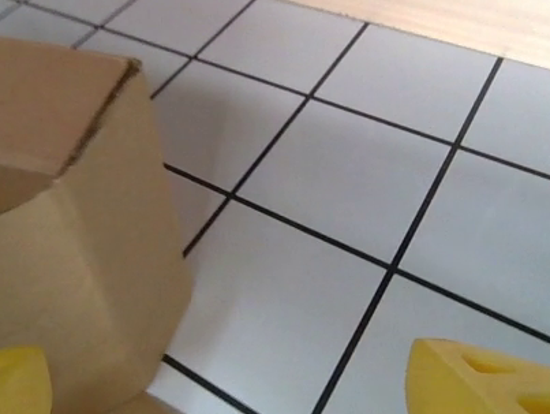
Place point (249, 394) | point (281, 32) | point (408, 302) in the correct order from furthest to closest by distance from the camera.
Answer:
point (281, 32) → point (408, 302) → point (249, 394)

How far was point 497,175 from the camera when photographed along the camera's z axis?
326 mm

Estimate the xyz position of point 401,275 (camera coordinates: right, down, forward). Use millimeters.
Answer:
(64, 34, 287)

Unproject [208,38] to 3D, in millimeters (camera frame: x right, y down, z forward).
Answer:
(-53, -134, 420)

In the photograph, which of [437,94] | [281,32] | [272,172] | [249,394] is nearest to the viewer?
[249,394]

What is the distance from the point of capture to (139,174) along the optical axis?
0.601 ft

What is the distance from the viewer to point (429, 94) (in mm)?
371

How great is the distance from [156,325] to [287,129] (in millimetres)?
166

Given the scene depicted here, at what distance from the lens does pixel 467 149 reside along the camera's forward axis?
1.115ft

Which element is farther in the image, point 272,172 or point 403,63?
point 403,63

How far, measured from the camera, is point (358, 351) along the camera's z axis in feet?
0.861

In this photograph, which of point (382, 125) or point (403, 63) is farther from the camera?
point (403, 63)

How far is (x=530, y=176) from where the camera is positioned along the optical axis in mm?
326

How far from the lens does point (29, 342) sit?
0.174 m

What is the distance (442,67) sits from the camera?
1.271 feet

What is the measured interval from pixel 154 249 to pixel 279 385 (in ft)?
0.294

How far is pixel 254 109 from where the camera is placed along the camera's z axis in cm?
36.7

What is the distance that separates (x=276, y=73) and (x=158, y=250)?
211 millimetres

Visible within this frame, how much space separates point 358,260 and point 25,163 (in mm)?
193

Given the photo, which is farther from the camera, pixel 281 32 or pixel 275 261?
pixel 281 32

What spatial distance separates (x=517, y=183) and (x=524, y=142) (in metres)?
0.034

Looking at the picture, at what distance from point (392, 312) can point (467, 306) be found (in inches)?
1.42

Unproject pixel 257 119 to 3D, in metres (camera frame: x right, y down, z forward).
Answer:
(-0.012, -0.059, 0.361)
